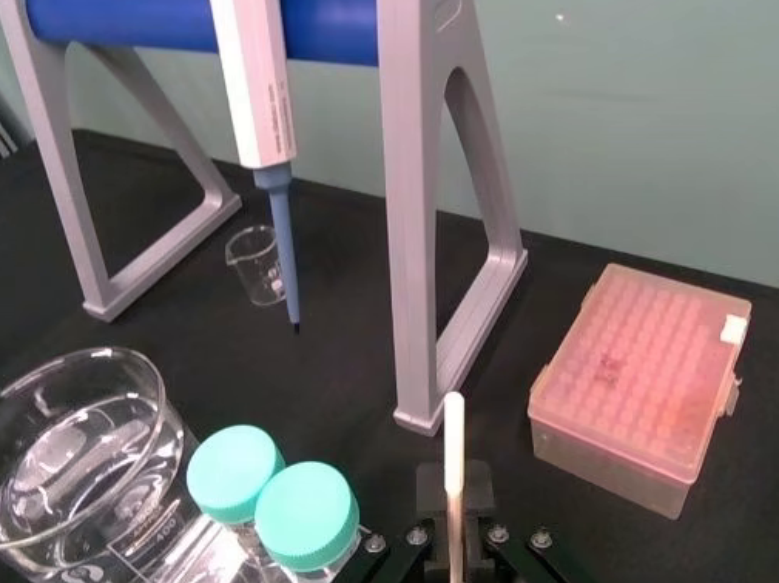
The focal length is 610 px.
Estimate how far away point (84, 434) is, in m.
0.29
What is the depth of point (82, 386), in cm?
28.7
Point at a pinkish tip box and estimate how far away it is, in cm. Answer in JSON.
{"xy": [631, 397], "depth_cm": 30.4}
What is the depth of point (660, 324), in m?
0.34
